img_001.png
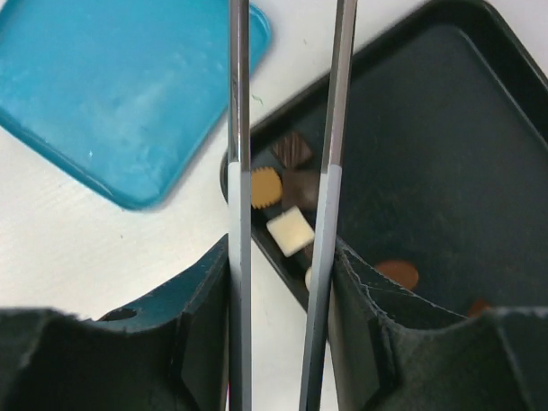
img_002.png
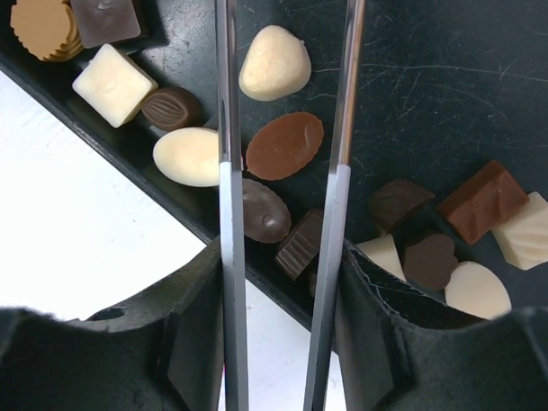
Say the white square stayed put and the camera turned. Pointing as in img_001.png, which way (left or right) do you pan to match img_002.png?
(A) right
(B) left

A

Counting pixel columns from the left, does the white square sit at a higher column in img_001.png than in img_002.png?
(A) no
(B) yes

B

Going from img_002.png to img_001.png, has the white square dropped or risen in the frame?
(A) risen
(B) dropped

B

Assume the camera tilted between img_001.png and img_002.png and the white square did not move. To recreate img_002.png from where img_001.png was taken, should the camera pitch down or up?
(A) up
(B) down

B

